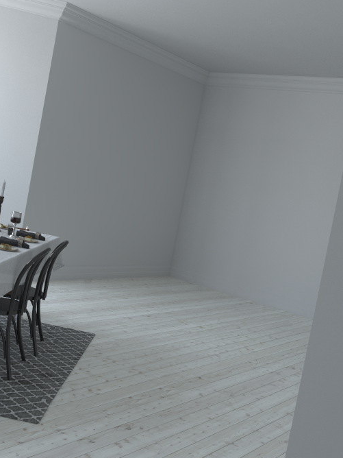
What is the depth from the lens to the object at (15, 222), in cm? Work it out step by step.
Opposite edges: (16, 211), (14, 237)
Physical span across the view ≈ 21.3 cm
Apparent span = √((16 - 14)² + (237 - 211)²) = 26 px
Focal length ≈ 610 px
Depth = focal length · physical span / apparent span = 610 · 21.3 / 26 = 499.7 cm
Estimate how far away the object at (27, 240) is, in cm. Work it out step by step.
Opposite edges: (16, 238), (39, 240)
Physical span across the view ≈ 18.8 cm
Apparent span = √((39 - 16)² + (240 - 238)²) = 23 px
Depth = focal length · physical span / apparent span = 610 · 18.8 / 23 = 498.6 cm
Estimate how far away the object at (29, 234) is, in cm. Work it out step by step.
Opposite edges: (16, 231), (45, 237)
Physical span across the view ≈ 24.8 cm
Apparent span = √((45 - 16)² + (237 - 231)²) = 30 px
Depth = focal length · physical span / apparent span = 610 · 24.8 / 30 = 504.3 cm
